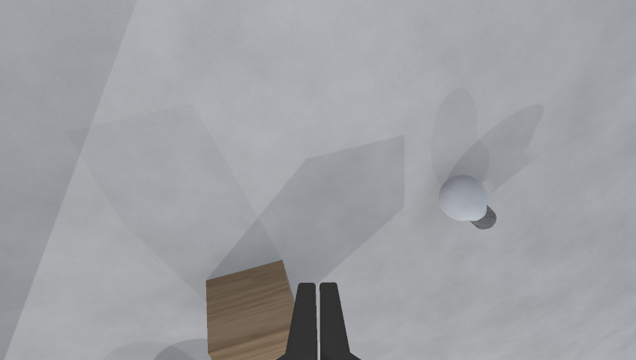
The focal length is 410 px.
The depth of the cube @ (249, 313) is 27 cm.
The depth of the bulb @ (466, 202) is 27 cm.
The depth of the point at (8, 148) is 21 cm.
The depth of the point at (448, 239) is 34 cm.
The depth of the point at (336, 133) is 25 cm.
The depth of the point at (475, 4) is 22 cm.
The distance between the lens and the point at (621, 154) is 32 cm.
